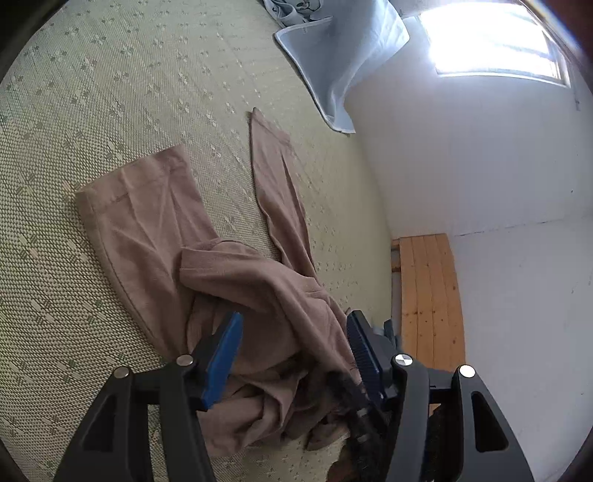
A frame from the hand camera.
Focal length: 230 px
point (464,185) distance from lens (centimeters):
110.9
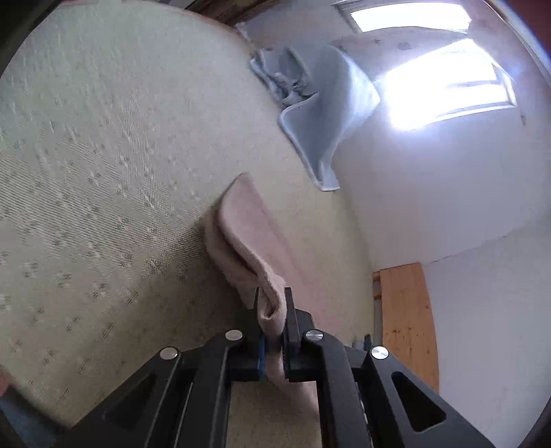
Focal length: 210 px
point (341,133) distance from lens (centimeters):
86.1
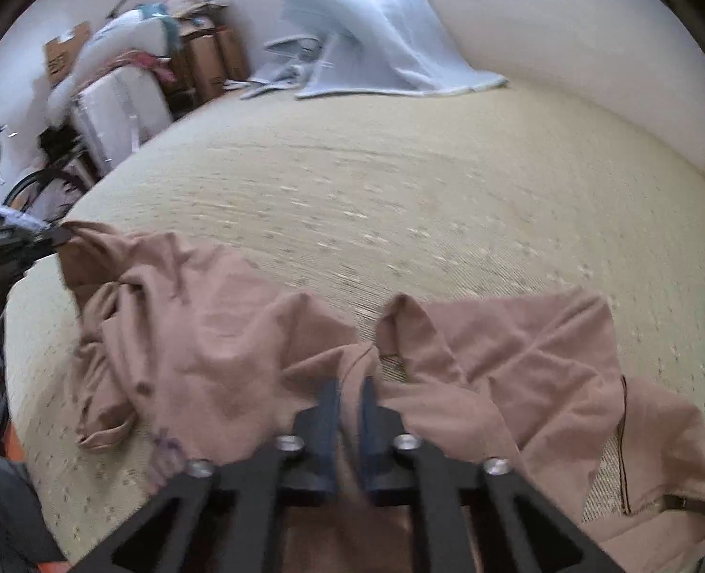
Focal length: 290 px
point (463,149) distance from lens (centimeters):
35.3
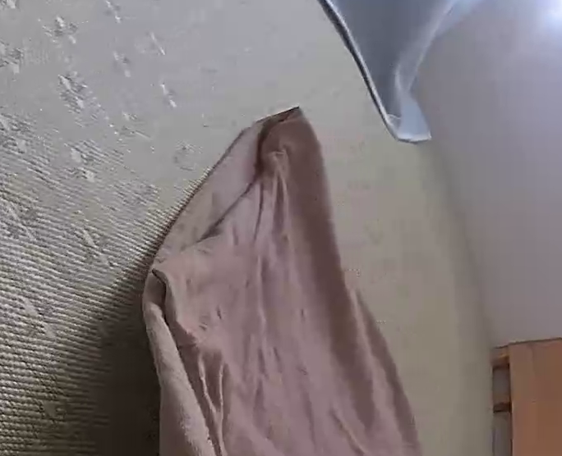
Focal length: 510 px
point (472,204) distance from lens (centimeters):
150.5
